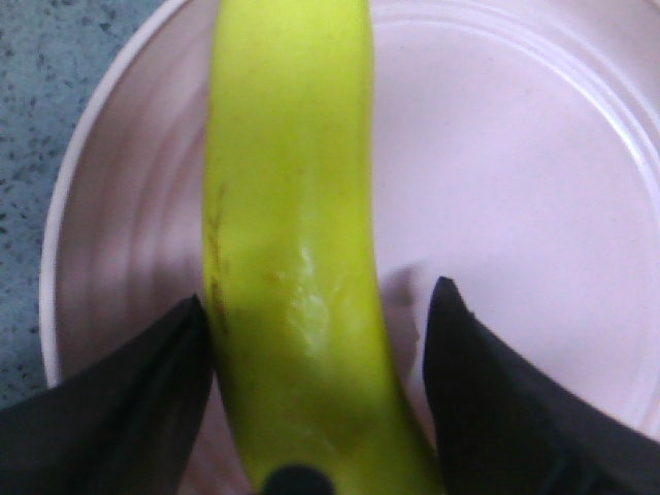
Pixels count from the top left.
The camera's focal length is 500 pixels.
> Need the closer of the spot at (456, 327) and the spot at (8, 100) to the camera.
A) the spot at (8, 100)
B) the spot at (456, 327)
B
> dist the spot at (226, 75) to the spot at (159, 43)?
A) 3.5 inches
B) 1.0 inches
C) 1.9 inches
D) 6.4 inches
B
> Tell me the distance from the camera to the spot at (226, 75).
A) 9.0 inches
B) 42.4 inches
C) 19.5 inches
D) 4.2 inches
D
> What's the spatial distance between the spot at (171, 59) and the spot at (456, 327)?
A) 1.8 inches
B) 3.5 inches
C) 0.5 inches
D) 0.9 inches
B
> Tell me the distance from the camera to the spot at (171, 59).
A) 0.6 inches
B) 4.7 inches
C) 2.3 inches
D) 1.1 inches
B
